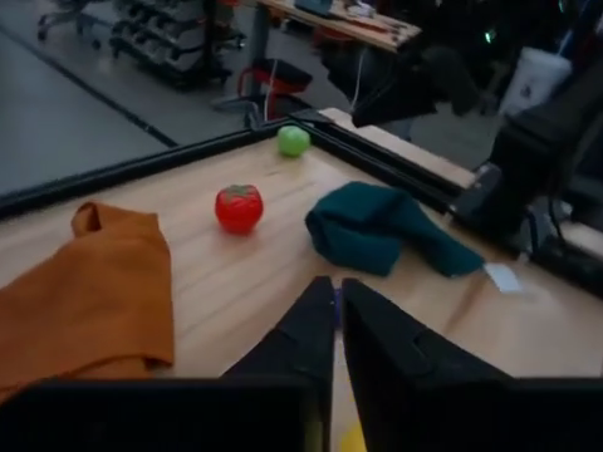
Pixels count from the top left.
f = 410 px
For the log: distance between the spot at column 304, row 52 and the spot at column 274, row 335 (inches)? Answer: 161 in
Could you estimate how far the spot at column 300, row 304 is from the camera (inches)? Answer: 3 in
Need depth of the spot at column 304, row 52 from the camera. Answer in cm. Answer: 381 cm
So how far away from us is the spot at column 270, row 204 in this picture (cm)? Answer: 53 cm
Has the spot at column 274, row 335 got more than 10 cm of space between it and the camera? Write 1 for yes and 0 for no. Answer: 0
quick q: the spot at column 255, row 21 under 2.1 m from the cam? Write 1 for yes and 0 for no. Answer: 0
